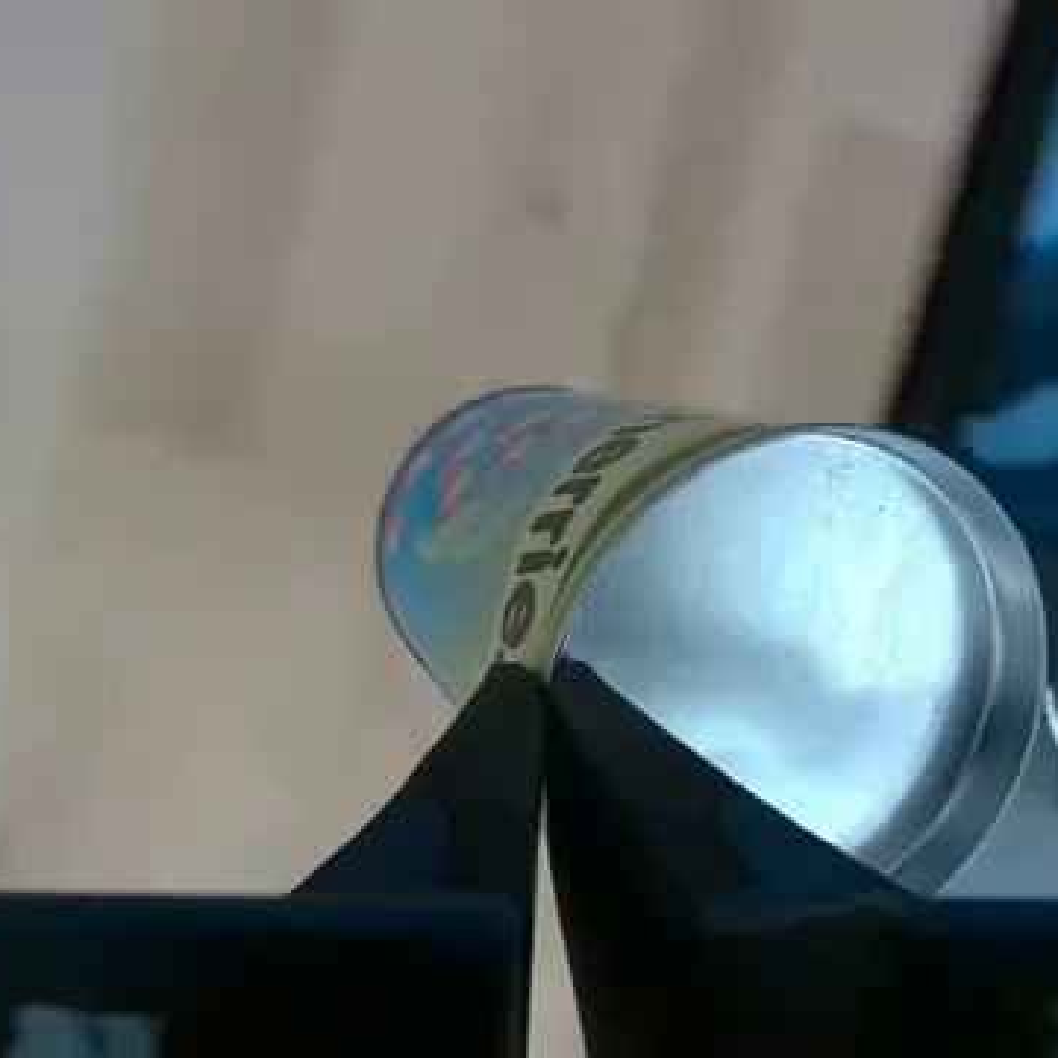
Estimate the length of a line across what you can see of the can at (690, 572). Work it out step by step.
Real size ≈ 11.3 cm
Opposite edges: (410, 457), (1038, 716)
Apparent size = √((1038 - 410)² + (716 - 457)²) = 679 px
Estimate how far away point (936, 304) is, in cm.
30.1
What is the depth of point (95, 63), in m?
0.23
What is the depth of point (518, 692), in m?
0.10
